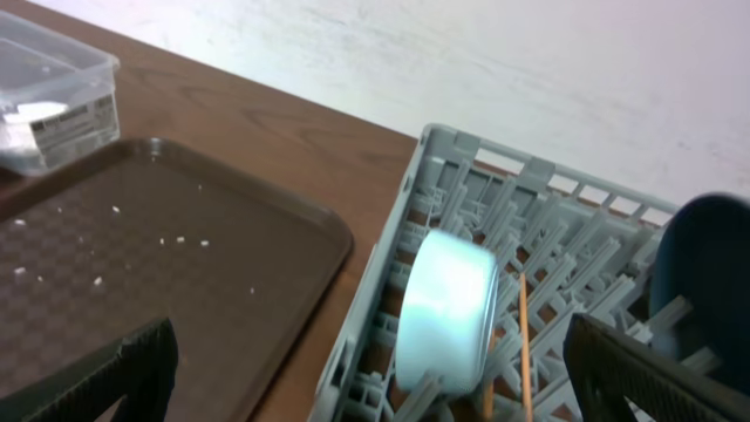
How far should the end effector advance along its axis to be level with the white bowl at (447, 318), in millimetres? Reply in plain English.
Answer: The remaining forward travel before the fingers are even with the white bowl is 107 mm.
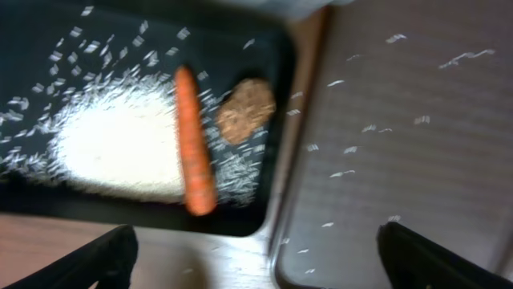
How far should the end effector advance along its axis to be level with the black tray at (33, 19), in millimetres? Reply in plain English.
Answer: The remaining forward travel before the fingers are even with the black tray at (33, 19) is 171 mm.
